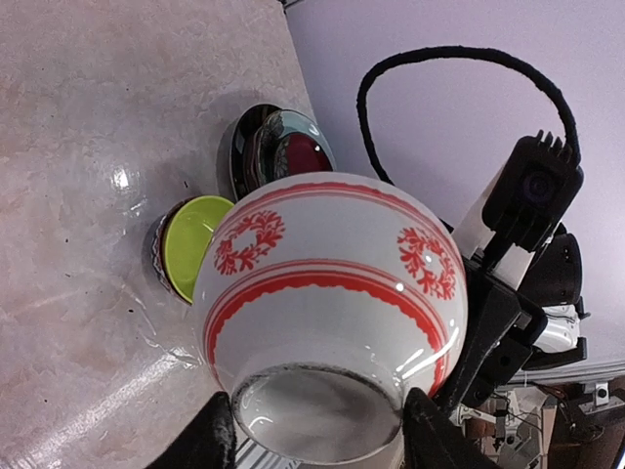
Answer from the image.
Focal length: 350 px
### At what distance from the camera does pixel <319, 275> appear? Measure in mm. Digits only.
91

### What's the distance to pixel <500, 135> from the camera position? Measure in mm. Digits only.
594

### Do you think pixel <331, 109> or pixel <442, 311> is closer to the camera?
pixel <442, 311>

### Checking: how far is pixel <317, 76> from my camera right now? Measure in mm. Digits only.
741

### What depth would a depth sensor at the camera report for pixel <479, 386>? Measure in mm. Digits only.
156

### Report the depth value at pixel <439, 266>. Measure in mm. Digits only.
105

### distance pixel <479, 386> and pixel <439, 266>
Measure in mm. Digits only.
98

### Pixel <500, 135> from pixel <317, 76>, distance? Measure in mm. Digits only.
423

